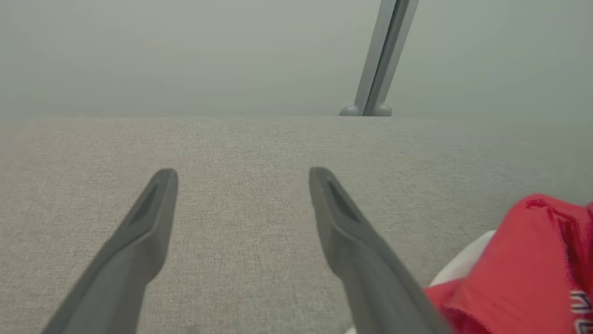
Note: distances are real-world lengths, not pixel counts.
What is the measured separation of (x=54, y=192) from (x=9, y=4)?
44.6 cm

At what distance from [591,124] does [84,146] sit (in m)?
1.13

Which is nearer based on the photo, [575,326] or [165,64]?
[575,326]

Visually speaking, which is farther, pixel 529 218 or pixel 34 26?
pixel 34 26

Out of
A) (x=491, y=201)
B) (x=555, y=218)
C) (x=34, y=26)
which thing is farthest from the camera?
(x=34, y=26)

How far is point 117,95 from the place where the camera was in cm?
56.6

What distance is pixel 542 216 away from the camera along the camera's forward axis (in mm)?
182

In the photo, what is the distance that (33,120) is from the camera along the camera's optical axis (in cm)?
28.9

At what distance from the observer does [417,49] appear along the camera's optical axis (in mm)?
679

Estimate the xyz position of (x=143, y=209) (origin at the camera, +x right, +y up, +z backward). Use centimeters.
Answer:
(-4.0, -1.1, -8.3)

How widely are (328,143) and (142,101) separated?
423 mm

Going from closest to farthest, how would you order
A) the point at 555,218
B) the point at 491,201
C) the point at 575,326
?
the point at 575,326 < the point at 555,218 < the point at 491,201

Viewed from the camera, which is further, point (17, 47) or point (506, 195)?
point (17, 47)

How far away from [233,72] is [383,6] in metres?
0.29

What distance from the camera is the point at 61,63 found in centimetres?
50.6

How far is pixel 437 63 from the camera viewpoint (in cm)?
70.7

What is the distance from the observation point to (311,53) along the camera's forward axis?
618 mm

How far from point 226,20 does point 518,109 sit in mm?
698

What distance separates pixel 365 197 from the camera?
25.6cm

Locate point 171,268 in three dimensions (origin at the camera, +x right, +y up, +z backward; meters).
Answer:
(-0.069, -0.057, -0.180)

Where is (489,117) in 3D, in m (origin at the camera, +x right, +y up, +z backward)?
(0.443, 0.114, -0.821)

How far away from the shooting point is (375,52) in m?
0.66

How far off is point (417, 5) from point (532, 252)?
580mm
